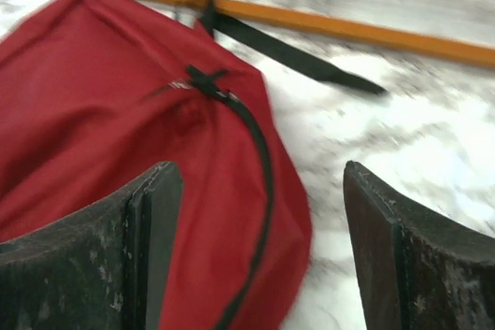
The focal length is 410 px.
Forward gap along the tool axis between gripper tips and the bag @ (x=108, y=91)? -> about 6.6 inches
Align with the black strap: left or right? -> right
How far to go forward till I'm level with the black strap? -> about 9.5 inches
Please report the left/right offset of the bag from the gripper. -> 5.6 inches left
